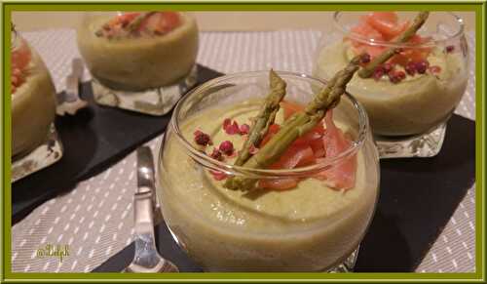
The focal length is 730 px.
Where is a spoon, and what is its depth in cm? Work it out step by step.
Position in the image: (146, 221)
Edge pixels: (142, 146), (149, 272)
Size in the image = √((149 - 142)² + (272 - 146)²) = 126 px
True size ≈ 5.6 cm
Distance = focal length × true size / size in the image = 730 × 5.6 / 126 = 32.4 cm
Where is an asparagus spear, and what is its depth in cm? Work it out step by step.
Position in the image: (296, 126)
Edge pixels: (229, 188), (359, 61)
Size in the image = √((359 - 229)² + (188 - 61)²) = 182 px
True size ≈ 6.8 cm
Distance = focal length × true size / size in the image = 730 × 6.8 / 182 = 27.3 cm
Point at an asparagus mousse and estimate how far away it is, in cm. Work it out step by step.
Position in the image: (269, 204)
Edge pixels: (162, 184), (372, 208)
Size in the image = √((372 - 162)² + (208 - 184)²) = 211 px
True size ≈ 7.8 cm
Distance = focal length × true size / size in the image = 730 × 7.8 / 211 = 27.0 cm
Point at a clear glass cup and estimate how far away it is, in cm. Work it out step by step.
Position in the image: (262, 212)
Edge pixels: (161, 149), (367, 225)
Size in the image = √((367 - 161)² + (225 - 149)²) = 220 px
True size ≈ 8.1 cm
Distance = focal length × true size / size in the image = 730 × 8.1 / 220 = 26.9 cm
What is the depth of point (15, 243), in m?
0.327
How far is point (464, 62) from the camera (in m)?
0.362
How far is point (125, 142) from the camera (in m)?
0.385
